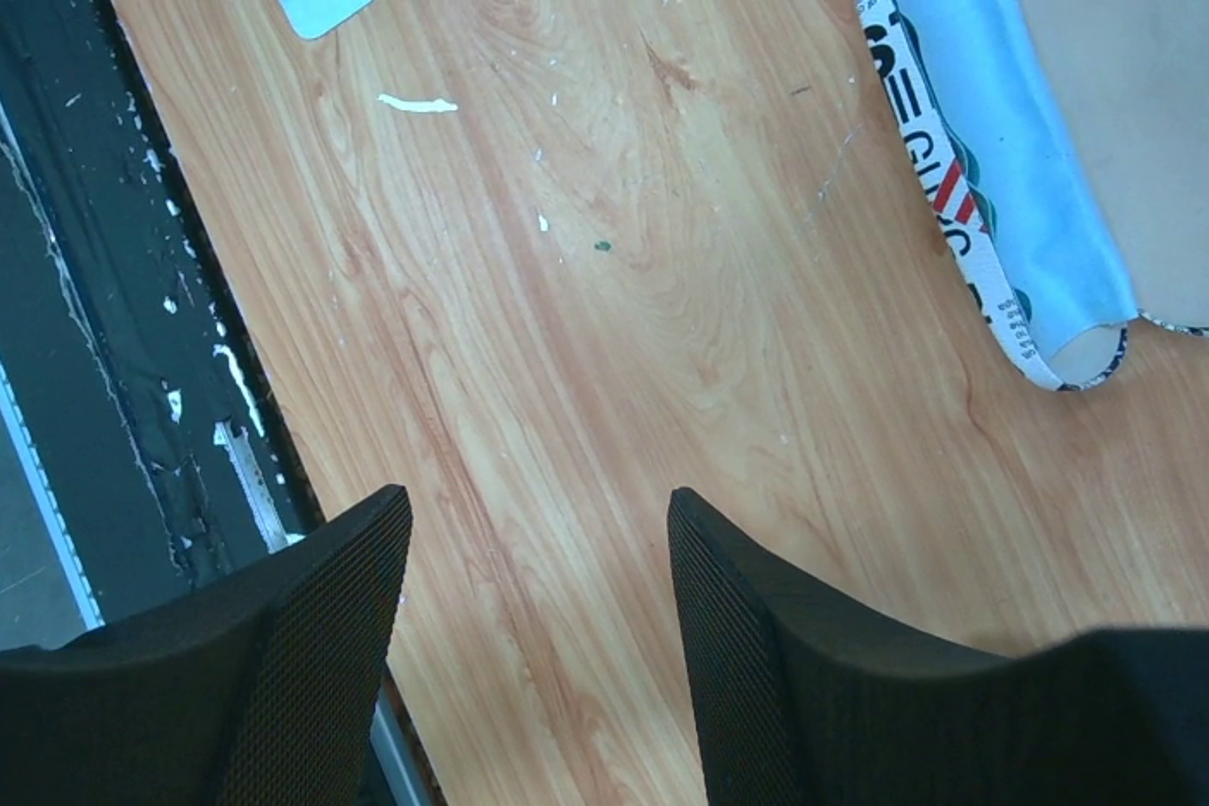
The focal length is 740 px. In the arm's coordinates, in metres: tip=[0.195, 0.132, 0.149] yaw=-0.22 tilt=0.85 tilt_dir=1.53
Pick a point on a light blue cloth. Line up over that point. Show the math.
Light blue cloth: pixel (1061, 259)
Spot straight below the gripper: (624, 447)
Error right in the image ≈ 0.140 m
Error up in the image ≈ 0.063 m
Image right, in the arm's axes = (cos(yaw), sin(yaw)) = (cos(-0.22), sin(-0.22)) = (0.976, -0.218)
Image up, in the arm's axes = (-sin(yaw), cos(yaw)) = (0.218, 0.976)
Move = error right * image right + error up * image up = 0.140 * (0.976, -0.218) + 0.063 * (0.218, 0.976) = (0.150, 0.031) m
Target = tip + move = (0.195, 0.132) + (0.150, 0.031) = (0.345, 0.163) m
Length of the move = sqrt(0.150^2 + 0.031^2) = 0.153 m
Lined up already (within 0.02 m)? 0.153 >= 0.02, so no
